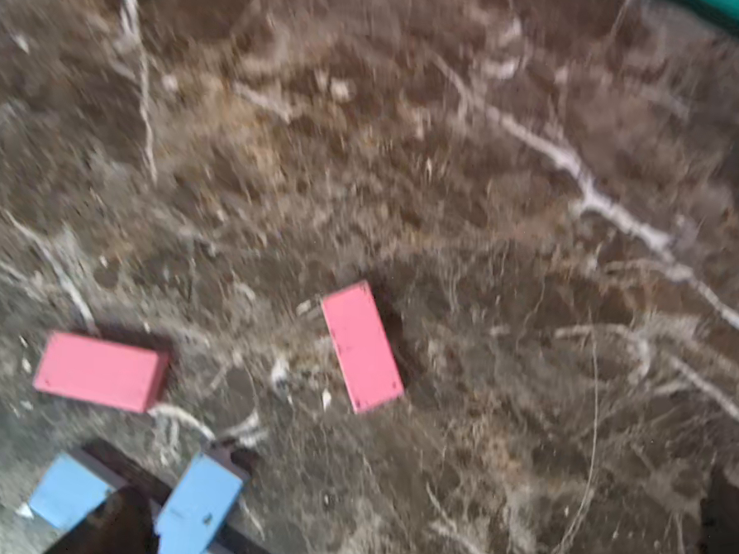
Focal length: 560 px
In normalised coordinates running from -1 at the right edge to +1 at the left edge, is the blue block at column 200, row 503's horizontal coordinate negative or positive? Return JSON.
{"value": "positive"}
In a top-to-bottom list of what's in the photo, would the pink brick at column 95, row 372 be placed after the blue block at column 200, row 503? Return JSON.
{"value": "no"}
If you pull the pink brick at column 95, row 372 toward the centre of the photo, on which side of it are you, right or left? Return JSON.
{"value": "right"}
